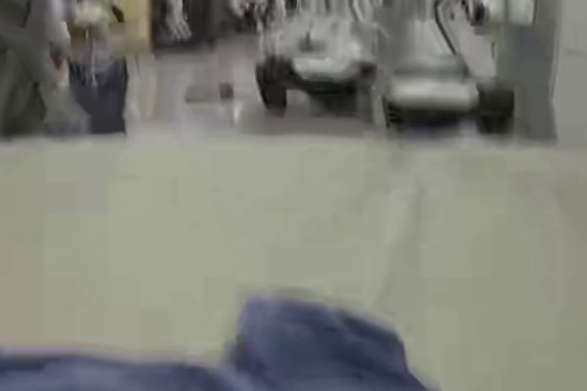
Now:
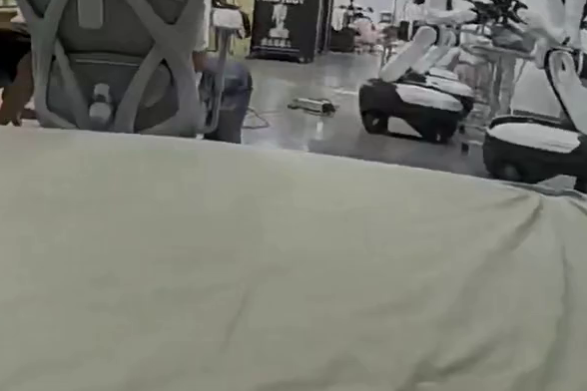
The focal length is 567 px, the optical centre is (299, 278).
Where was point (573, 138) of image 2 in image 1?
[470, 86]
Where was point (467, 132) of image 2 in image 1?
[370, 96]
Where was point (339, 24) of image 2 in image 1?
[239, 5]
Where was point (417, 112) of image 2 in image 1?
[312, 81]
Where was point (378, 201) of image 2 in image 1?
[222, 175]
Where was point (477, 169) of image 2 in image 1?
[376, 131]
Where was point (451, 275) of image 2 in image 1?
[279, 241]
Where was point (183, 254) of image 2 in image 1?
[0, 260]
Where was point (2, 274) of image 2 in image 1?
out of view
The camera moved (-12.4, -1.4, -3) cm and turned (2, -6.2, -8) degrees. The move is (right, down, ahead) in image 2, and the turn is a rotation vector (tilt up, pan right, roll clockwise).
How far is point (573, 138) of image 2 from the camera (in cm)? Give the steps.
Match in image 1: (470, 86)
Lens distortion: too large to triangulate
Depth by eye ≈ 272.4 cm
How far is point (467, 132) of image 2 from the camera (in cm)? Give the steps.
Match in image 1: (370, 96)
Lens distortion: too large to triangulate
Depth by eye ≈ 382.9 cm
